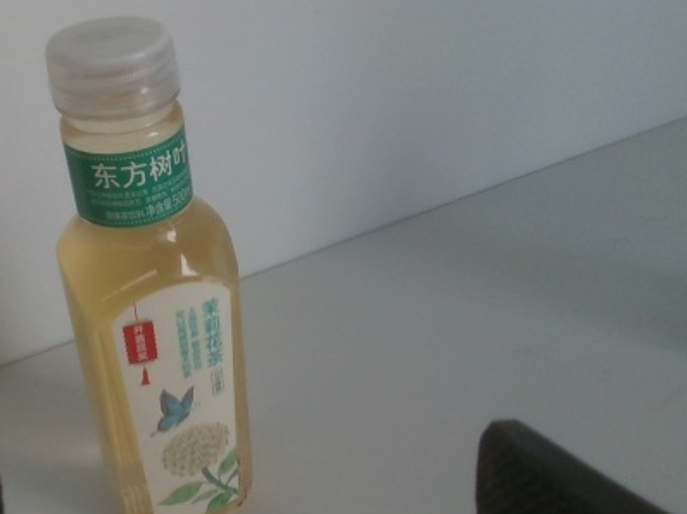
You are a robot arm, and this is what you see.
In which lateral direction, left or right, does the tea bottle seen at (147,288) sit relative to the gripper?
Confirmed: left.
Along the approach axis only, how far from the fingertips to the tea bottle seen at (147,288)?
Still 0.136 meters.
